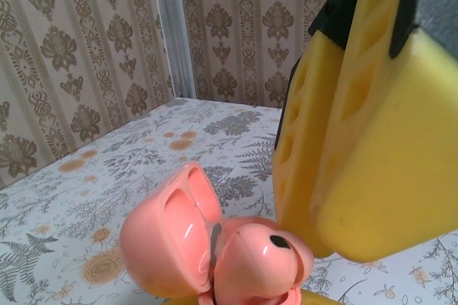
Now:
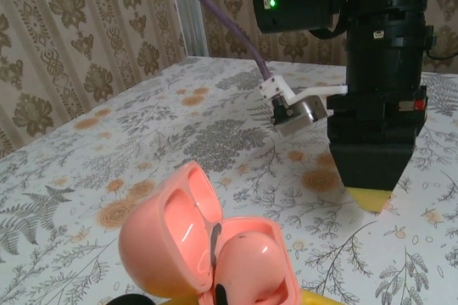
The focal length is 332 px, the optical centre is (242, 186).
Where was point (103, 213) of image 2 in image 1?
[88, 267]
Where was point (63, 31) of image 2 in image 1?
[52, 74]
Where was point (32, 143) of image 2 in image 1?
[14, 185]
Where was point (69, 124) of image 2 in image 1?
[54, 165]
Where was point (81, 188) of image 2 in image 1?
[65, 237]
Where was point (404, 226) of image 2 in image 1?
[393, 285]
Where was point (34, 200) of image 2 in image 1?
[13, 250]
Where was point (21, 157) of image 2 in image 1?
[1, 200]
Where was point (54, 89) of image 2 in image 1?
[40, 129]
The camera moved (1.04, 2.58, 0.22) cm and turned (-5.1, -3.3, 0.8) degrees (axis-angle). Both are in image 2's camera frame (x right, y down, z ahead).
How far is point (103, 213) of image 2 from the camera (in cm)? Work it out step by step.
In image 1: (88, 267)
Lens distortion: small
Without the rotation = (88, 267) rotated by (5.1, 3.3, -0.8) degrees = (114, 237)
Parallax in y = 237 - 213 = 24 px
Pixels from centre = 237 - 186 = 51 px
Depth = (focal length * move down - pixels from centre * move ahead) / parallax = (332 * 2.58 - 51 * 0.22) / 24 = (856.56 - 11.22) / 24 = 845.34 / 24 = 35.2 cm
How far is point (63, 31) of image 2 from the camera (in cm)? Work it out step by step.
In image 1: (52, 74)
Lens distortion: small
Without the rotation = (52, 74) rotated by (5.1, 3.3, -0.8) degrees = (69, 47)
Parallax in y = 47 - 31 = 16 px
Pixels from centre = 47 - 186 = -139 px
Depth = (focal length * move down - pixels from centre * move ahead) / parallax = (332 * 2.58 - (-139) * 0.22) / 16 = (856.56 - (-30.58)) / 16 = 887.14 / 16 = 55.4 cm
